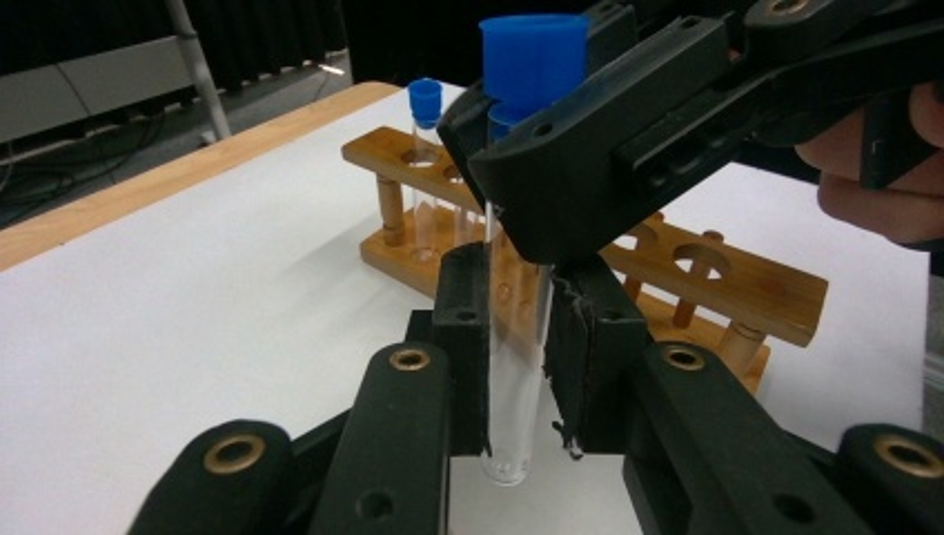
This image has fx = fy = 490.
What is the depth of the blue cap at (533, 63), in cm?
6.4
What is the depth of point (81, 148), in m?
1.759
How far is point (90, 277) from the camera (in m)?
0.317
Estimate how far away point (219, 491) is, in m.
0.051
